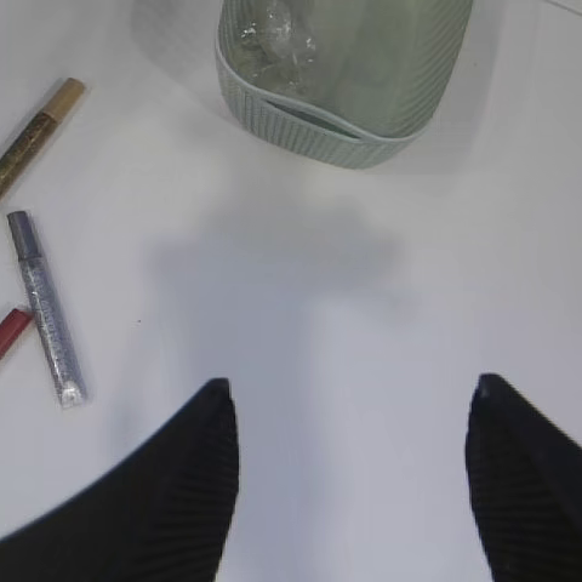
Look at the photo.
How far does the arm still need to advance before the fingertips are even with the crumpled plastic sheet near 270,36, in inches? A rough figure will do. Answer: Around 14 inches
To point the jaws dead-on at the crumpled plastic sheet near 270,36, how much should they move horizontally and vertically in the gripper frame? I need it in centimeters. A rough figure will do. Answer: 5 centimeters to the left, 5 centimeters up
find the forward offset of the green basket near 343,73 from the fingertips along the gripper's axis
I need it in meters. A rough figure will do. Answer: Around 0.39 meters
